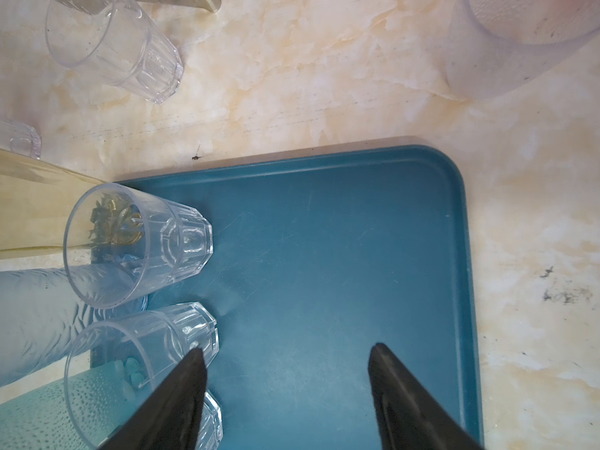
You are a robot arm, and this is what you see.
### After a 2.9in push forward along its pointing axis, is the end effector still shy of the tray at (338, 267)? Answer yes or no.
yes

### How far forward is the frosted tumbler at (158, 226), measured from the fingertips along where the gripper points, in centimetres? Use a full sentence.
Along where the gripper points, the separation between its tips and the frosted tumbler at (158, 226) is 10.4cm.

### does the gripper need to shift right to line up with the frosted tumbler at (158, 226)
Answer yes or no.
no

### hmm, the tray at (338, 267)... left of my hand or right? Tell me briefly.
Measured against the claw, the tray at (338, 267) lies right.

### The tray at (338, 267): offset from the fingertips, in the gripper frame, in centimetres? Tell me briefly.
Go 4.3cm to the right, 4.7cm down and 11.9cm forward.

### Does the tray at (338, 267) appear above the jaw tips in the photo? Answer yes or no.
Yes.

